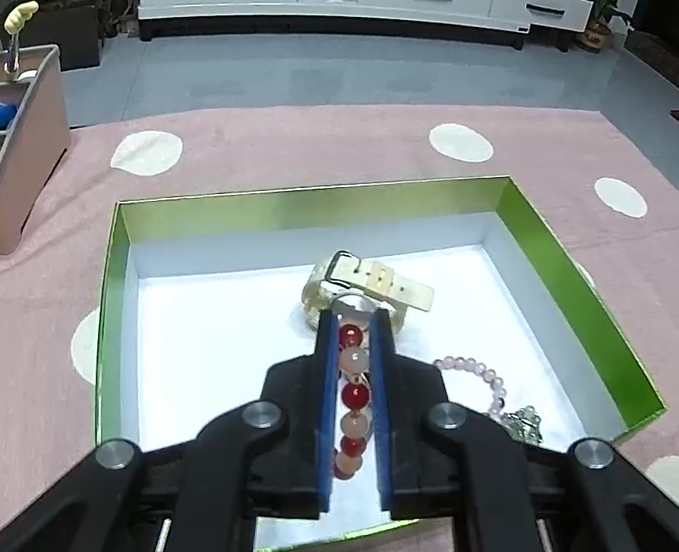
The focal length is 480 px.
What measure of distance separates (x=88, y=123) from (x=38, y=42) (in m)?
0.479

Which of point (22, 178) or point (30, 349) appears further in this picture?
point (22, 178)

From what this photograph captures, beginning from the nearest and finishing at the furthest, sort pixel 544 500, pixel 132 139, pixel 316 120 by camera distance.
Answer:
1. pixel 544 500
2. pixel 132 139
3. pixel 316 120

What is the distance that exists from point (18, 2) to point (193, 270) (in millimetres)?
1705

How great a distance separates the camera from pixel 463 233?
36.5 cm

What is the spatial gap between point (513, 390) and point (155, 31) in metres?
1.788

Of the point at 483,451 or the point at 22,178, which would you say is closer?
the point at 483,451

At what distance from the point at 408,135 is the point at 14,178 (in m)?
0.386

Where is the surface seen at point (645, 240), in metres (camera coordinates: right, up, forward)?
(0.317, 0.026, 0.419)

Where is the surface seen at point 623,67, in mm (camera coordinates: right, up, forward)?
(1563, 1079, 2067)

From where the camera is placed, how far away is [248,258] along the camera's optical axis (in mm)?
326

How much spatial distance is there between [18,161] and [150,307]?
0.167 meters

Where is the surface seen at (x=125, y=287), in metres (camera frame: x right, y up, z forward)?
(-0.130, -0.010, 0.269)

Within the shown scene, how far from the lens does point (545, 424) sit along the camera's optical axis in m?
0.279

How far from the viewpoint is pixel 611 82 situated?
1868 mm

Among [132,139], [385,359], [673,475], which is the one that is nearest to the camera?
[385,359]

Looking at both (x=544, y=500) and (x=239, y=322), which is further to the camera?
(x=239, y=322)

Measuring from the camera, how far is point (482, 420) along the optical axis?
0.082 meters

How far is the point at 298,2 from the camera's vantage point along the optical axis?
5.107 ft

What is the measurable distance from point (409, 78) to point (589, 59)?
1221 millimetres

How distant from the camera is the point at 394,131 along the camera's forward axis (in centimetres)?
48.6

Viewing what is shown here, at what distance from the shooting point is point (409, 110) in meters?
0.517

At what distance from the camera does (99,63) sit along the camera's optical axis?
139.9 cm
